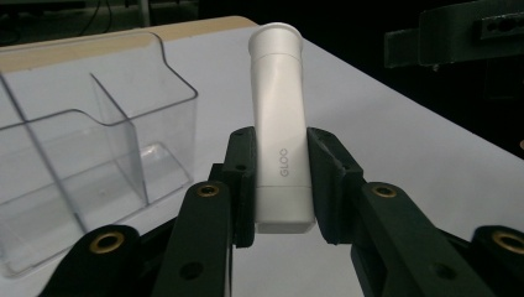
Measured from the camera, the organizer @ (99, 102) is 17.6 cm away.
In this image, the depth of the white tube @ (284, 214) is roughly 8.8 cm.
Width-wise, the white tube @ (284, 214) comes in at 1.9 cm.
